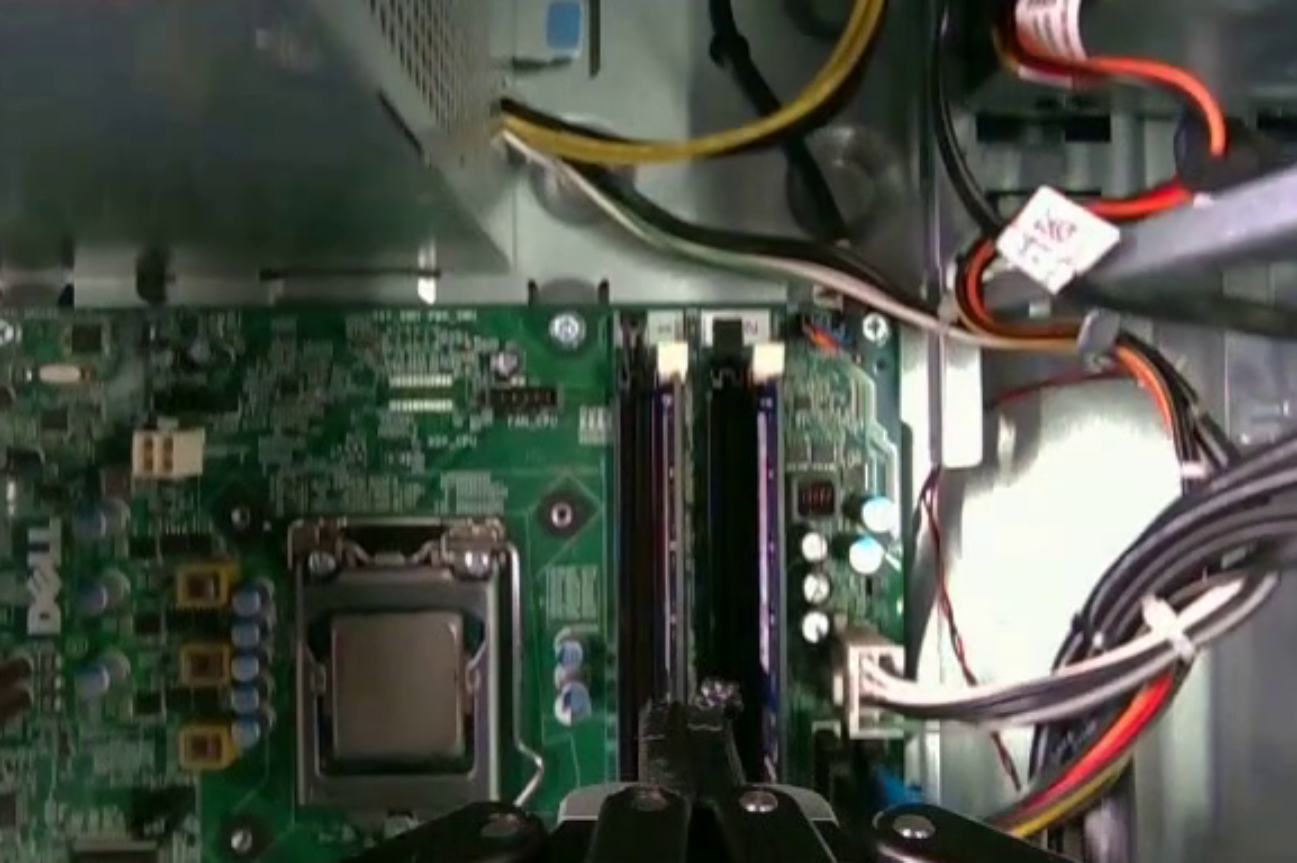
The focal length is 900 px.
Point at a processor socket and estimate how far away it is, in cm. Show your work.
Pixel: (401, 686)
Endpoints: (397, 612), (397, 767)
Apparent size = 767 - 612 = 155 px
Real size ≈ 3.5 cm
Distance = focal length * real size / apparent size = 900 * 3.5 / 155 = 20.3 cm
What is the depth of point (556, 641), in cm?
20.8
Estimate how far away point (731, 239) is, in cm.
20.7
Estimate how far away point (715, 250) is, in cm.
20.6
